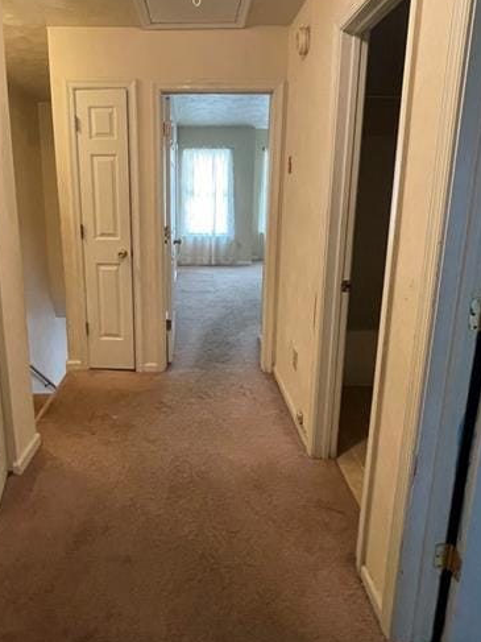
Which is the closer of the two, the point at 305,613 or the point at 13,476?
the point at 305,613

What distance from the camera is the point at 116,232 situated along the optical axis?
2.76 meters

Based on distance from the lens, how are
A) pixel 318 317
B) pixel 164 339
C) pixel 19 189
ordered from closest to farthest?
pixel 318 317 < pixel 164 339 < pixel 19 189

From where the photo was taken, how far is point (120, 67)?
8.01ft

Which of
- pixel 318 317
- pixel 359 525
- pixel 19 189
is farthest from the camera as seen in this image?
pixel 19 189

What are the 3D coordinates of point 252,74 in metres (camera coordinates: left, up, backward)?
(-0.07, 1.60, -2.54)

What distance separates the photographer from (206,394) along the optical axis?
2.83 meters

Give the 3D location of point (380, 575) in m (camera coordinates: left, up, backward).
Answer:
(-0.44, -0.81, -1.51)

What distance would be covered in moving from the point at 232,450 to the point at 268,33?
8.26 feet

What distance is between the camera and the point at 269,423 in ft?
8.39

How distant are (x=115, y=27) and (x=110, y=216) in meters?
1.19

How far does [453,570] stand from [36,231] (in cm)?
461

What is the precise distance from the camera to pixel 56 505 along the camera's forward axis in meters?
1.83

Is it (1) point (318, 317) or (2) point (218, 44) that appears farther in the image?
(2) point (218, 44)

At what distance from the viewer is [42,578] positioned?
152 centimetres

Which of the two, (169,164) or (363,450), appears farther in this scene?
(169,164)

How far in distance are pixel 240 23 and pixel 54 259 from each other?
11.9ft

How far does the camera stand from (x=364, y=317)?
122 inches

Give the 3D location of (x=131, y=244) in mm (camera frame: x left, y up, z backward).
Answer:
(779, 549, -2786)

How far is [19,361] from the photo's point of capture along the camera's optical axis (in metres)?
1.93

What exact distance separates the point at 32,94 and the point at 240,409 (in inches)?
151

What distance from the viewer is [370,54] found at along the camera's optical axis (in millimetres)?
2444

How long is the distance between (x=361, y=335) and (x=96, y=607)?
7.46 feet
